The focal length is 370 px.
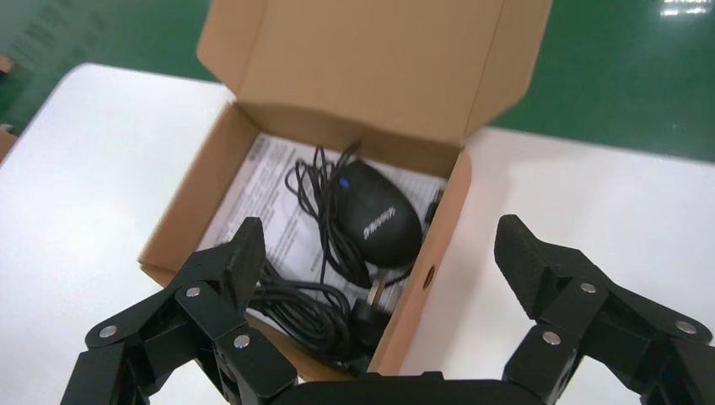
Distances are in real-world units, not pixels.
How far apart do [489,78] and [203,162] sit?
264 millimetres

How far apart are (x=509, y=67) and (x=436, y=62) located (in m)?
0.054

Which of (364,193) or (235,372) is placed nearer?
(235,372)

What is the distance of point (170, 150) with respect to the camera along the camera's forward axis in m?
0.453

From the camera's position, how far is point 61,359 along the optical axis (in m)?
0.413

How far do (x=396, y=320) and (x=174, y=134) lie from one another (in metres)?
0.380

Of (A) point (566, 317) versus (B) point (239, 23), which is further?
(B) point (239, 23)

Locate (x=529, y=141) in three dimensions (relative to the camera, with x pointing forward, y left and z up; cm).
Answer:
(29.7, -13.8, 5.3)

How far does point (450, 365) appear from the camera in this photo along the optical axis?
0.877 ft

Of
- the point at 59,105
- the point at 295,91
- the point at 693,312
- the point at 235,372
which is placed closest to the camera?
the point at 235,372

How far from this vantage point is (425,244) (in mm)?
244

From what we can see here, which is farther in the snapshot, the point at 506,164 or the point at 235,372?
the point at 506,164

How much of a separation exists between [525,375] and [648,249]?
9.37 inches

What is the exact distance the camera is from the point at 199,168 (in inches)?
13.78

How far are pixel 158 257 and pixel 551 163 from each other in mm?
347

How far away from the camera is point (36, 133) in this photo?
585 mm

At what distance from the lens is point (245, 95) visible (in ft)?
1.137

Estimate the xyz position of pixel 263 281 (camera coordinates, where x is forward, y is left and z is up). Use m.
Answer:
(0.308, 0.081, -0.062)

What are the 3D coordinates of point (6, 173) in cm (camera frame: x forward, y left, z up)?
(58.1, 56.3, 5.3)

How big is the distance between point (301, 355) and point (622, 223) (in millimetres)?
250

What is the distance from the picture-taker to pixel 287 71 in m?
0.327

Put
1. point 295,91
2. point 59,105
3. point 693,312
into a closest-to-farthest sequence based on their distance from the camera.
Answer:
point 693,312
point 295,91
point 59,105

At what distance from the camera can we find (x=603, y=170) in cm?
27.0
